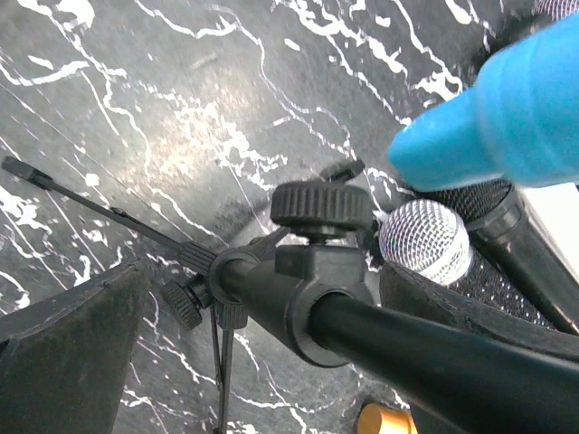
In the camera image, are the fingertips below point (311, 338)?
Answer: No.
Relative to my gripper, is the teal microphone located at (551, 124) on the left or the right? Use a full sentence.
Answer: Horizontally, the teal microphone located at (551, 124) is offset from the gripper to the right.
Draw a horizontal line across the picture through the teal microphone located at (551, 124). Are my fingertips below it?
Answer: Yes.
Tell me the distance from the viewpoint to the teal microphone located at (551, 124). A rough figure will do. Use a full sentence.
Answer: The z-distance from the camera to the teal microphone located at (551, 124) is 3 in.
